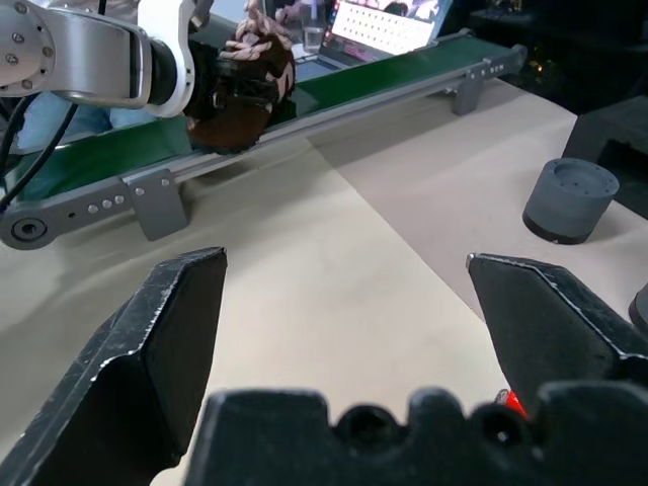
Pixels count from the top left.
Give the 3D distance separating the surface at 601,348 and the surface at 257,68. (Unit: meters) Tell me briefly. Measured in 3D, the distance from the surface at 601,348 to the surface at 257,68 is 0.360 m.
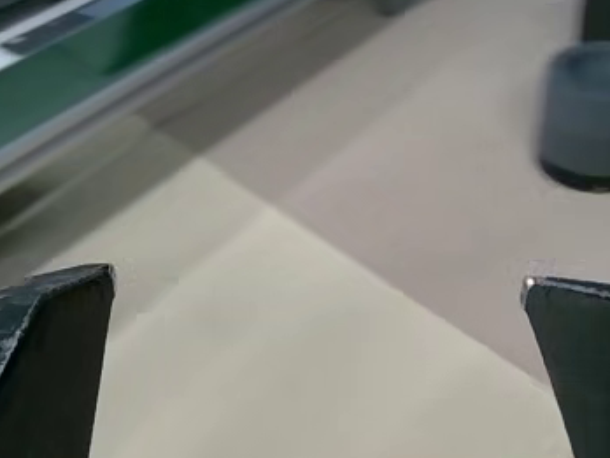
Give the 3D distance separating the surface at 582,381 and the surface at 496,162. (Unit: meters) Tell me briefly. Measured in 3D, the distance from the surface at 582,381 to the surface at 496,162 is 0.333 m.
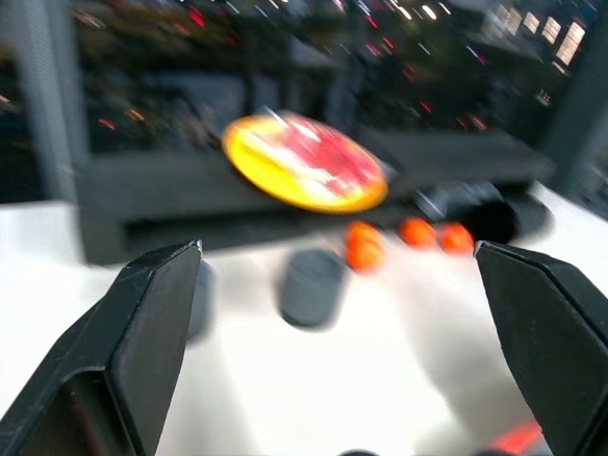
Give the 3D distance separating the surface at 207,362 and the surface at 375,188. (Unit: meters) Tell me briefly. Measured in 3D, the distance from the surface at 207,362 to the surface at 375,188 is 0.249 m.
